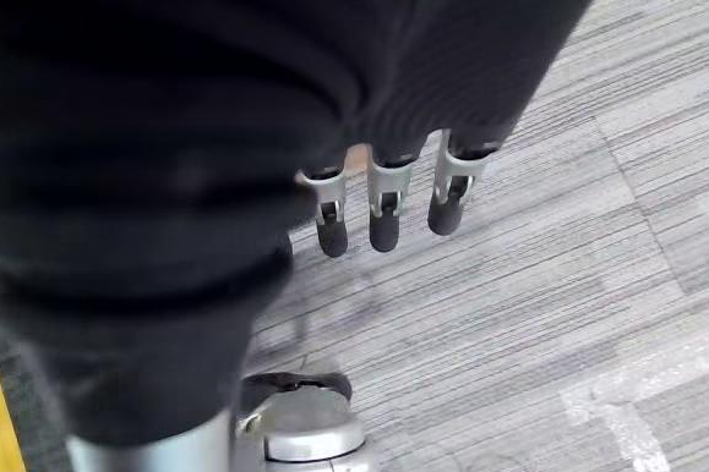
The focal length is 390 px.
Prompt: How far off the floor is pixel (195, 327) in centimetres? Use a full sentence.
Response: Pixel (195, 327) is 59.0 cm above the floor.

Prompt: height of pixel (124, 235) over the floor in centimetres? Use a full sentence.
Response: Measured up from the floor, pixel (124, 235) is at 60.3 cm.

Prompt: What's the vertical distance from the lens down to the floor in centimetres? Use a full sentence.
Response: The camera is 65.4 cm above the floor.

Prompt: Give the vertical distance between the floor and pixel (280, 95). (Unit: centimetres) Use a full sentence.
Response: Measured up from the floor, pixel (280, 95) is at 60.0 cm.

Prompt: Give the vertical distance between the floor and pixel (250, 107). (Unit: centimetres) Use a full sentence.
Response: Pixel (250, 107) is 60.3 cm above the floor.

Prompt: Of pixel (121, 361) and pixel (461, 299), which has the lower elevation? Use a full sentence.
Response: Of pixel (121, 361) and pixel (461, 299), pixel (461, 299) is lower.

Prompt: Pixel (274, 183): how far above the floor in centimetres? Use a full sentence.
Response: Pixel (274, 183) is 59.1 cm above the floor.

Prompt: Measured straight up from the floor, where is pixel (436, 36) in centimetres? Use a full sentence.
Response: Relative to the floor, the height of pixel (436, 36) is 59.0 cm.

